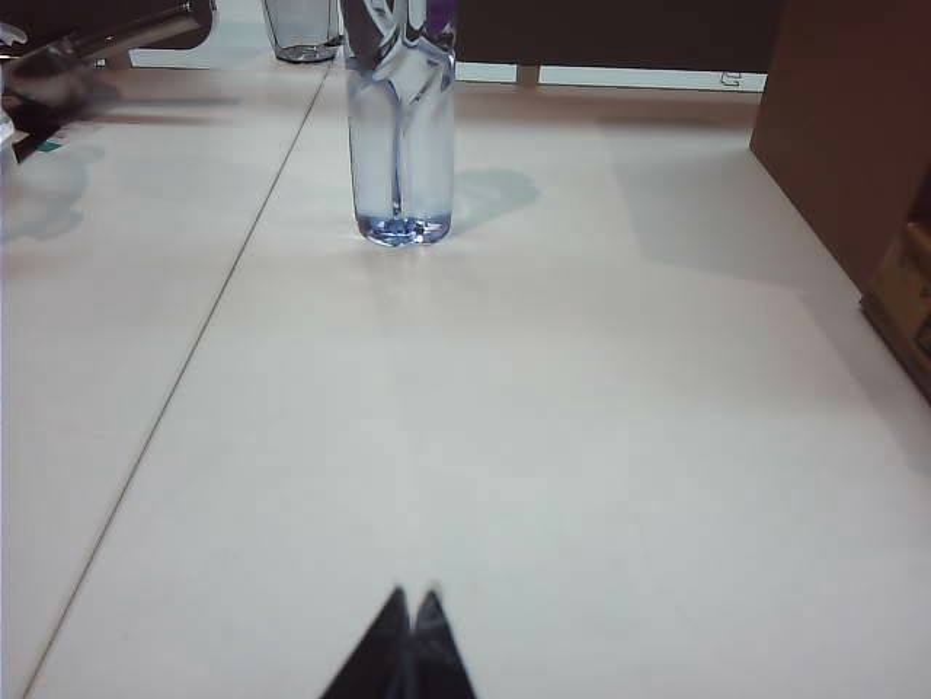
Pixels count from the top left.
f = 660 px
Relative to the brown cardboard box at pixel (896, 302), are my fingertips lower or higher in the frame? lower
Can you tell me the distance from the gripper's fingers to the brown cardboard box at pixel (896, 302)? about 34.4 cm
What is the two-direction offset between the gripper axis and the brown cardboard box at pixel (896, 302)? right: 22.5 cm, down: 6.6 cm
